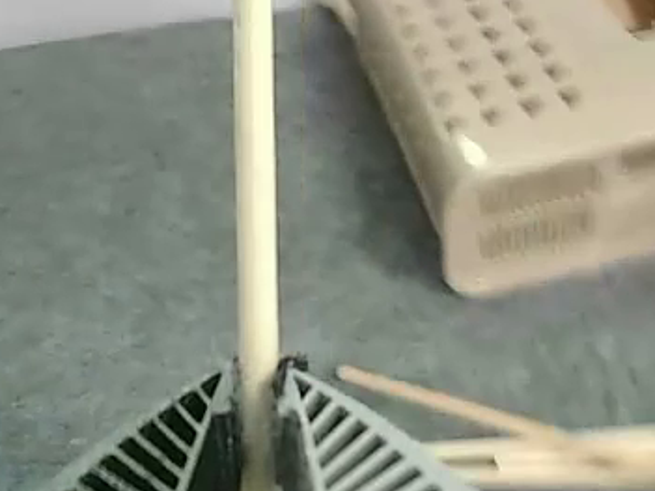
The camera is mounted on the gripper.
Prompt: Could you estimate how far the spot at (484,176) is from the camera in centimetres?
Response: 31.8 cm.

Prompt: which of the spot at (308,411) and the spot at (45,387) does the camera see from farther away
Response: The spot at (45,387).

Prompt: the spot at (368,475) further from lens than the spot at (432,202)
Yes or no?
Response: No.

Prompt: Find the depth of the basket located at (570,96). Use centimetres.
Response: 33.9 cm.

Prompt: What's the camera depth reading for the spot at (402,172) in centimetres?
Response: 41.8 cm.

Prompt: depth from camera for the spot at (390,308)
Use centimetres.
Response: 36.5 cm.

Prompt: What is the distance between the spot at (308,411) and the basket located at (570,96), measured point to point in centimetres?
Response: 25.0 cm.

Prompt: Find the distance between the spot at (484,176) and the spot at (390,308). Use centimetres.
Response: 7.7 cm.

